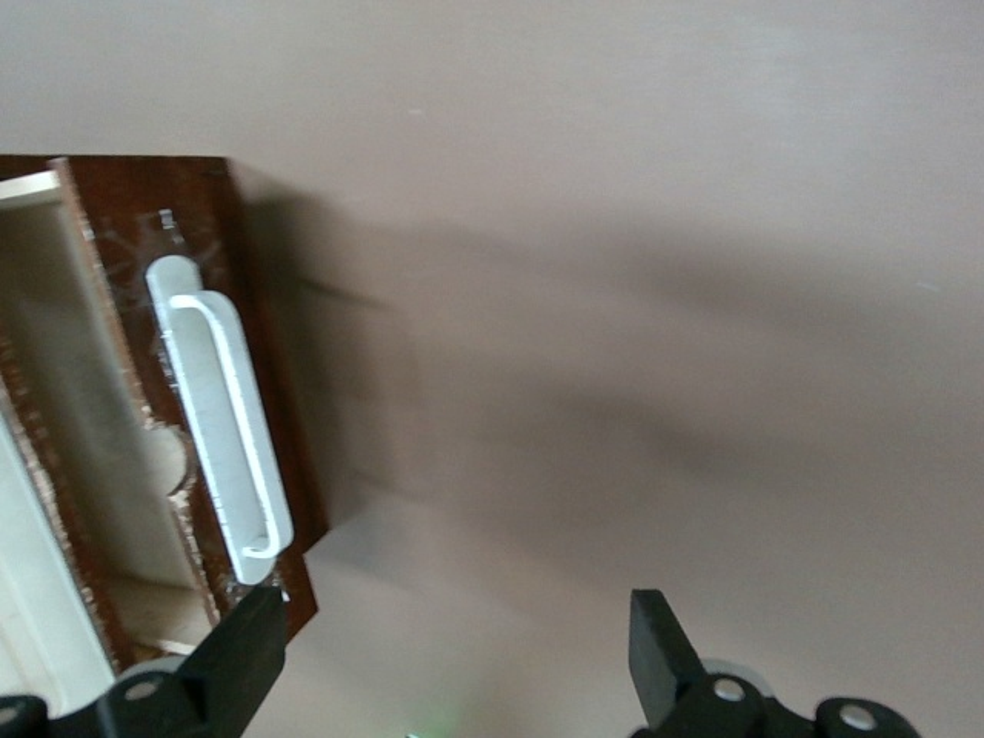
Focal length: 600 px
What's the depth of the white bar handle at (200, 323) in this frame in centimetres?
34.3
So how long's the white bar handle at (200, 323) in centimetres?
20.8
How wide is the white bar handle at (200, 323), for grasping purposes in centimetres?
4.3
